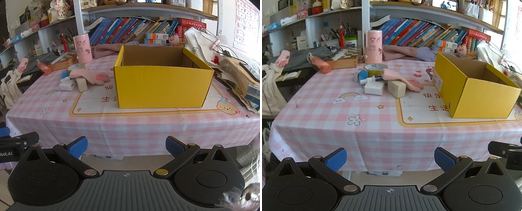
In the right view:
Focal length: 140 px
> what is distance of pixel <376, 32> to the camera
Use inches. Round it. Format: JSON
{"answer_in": 21}
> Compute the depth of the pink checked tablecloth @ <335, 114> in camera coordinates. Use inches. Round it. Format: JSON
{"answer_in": 13}
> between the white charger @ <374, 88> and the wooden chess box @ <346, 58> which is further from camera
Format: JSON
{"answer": "wooden chess box"}
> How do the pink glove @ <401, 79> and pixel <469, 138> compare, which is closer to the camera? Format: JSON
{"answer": "pixel <469, 138>"}
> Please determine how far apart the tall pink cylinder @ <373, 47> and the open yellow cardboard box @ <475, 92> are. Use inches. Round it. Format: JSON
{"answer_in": 18}
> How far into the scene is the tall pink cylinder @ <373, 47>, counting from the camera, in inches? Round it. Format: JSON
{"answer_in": 22}
